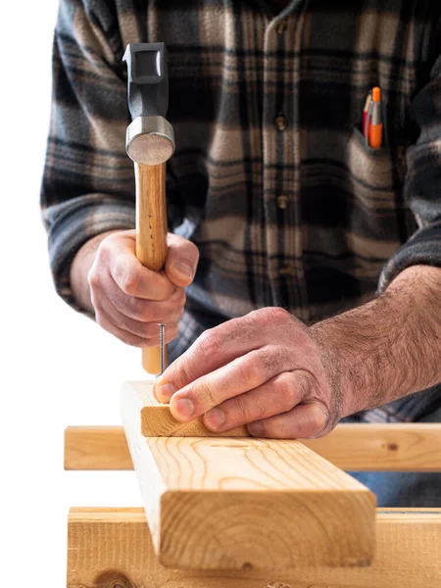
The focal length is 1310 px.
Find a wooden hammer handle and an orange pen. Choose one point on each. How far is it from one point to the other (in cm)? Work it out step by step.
Wooden hammer handle: at (150, 235), depth ≈ 106.7 cm
Orange pen: at (376, 121), depth ≈ 130.6 cm
Offset in the image plane ≈ 24.8 cm
Depth offset = 130.6 − 106.7 = 23.9 cm
Total distance = √(offset in the image plane² + depth offset²) = √(24.8² + 23.9²) = 34.4 cm
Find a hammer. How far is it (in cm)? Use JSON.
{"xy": [149, 161], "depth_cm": 95.9}
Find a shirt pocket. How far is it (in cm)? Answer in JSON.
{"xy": [374, 197], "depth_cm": 133.2}
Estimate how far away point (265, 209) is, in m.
1.363
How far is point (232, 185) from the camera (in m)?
1.366
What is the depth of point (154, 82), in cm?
95.6
